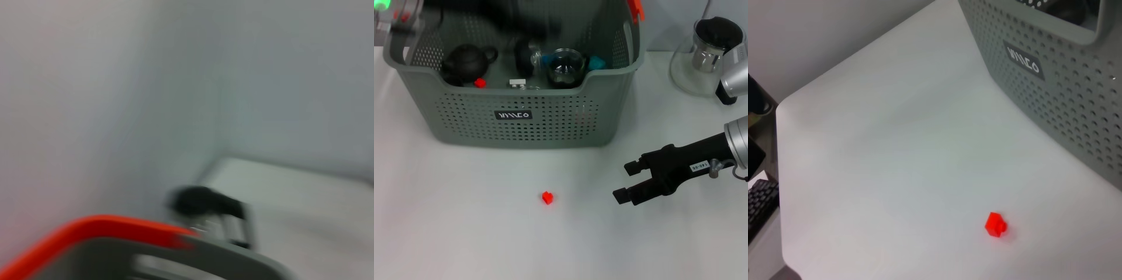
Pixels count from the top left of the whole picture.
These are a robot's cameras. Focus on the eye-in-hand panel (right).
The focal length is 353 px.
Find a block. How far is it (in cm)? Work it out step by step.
Position in the image: (996, 224)
Endpoints: (986, 221), (1006, 229)
Size in pixels = sqrt((1006 - 986)^2 + (229 - 221)^2) = 22 px
Physical size ≈ 1.8 cm
Distance = focal length * physical size / size in pixels = 353 * 1.8 / 22 = 28.9 cm
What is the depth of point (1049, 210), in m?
0.307
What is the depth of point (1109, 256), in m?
0.263
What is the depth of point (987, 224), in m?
0.307
